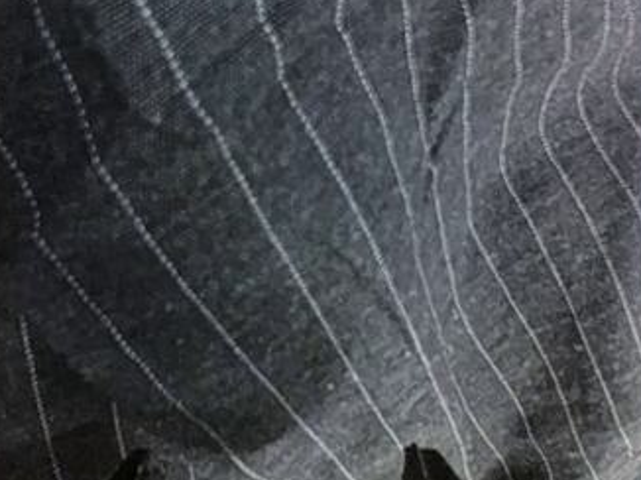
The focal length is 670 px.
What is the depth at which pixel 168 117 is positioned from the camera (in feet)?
0.25

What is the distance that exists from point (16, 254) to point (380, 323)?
0.06 meters

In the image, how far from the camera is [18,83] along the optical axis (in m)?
0.07

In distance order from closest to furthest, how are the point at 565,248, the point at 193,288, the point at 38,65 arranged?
the point at 38,65 < the point at 193,288 < the point at 565,248

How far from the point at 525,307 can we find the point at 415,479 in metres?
0.07

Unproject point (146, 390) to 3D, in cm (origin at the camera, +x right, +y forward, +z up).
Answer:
(-2.5, 9.6, -2.3)

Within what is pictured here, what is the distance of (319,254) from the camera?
0.319 ft

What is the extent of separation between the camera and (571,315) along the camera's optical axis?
0.15m

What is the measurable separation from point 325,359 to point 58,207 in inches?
1.94

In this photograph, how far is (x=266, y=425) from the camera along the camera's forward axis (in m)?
0.11

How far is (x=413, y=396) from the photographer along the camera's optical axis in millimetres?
126

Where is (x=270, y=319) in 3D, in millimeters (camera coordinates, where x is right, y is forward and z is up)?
(-7, 97, -12)

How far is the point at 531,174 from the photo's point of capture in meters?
0.13

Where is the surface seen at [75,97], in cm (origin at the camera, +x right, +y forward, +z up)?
(-2.8, 7.1, 1.6)

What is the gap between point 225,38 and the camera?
7.6cm

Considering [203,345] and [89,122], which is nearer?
[89,122]

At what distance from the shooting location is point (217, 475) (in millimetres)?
113

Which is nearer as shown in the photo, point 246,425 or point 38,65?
point 38,65

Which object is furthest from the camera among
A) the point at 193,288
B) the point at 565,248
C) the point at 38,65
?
the point at 565,248

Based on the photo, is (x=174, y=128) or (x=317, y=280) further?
(x=317, y=280)
